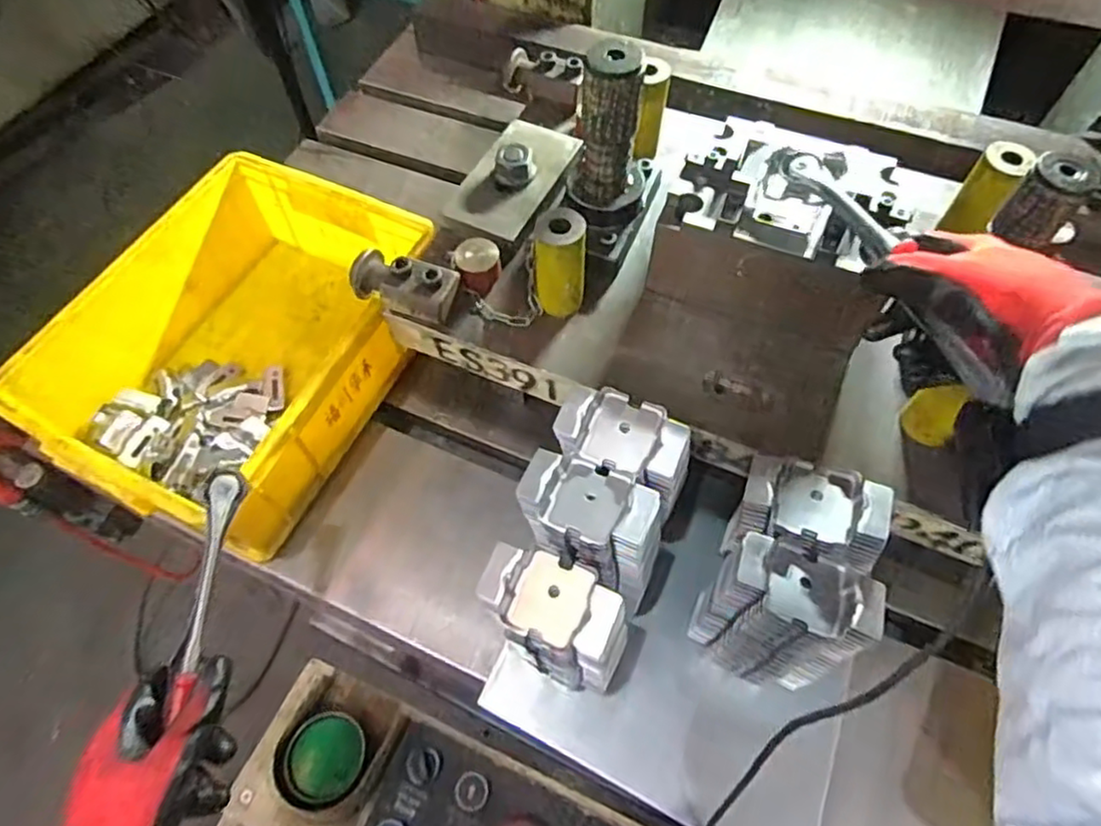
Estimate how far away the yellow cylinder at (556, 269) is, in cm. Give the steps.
Opposite edges: (561, 206), (558, 319)
Actual size ≈ 9.3 cm
Apparent size = √((561 − 558)² + (319 − 206)²) = 113 px
Focal length ≈ 680 px
Distance = focal length × actual size ÷ apparent size = 680 × 9.3 ÷ 113 = 56.0 cm
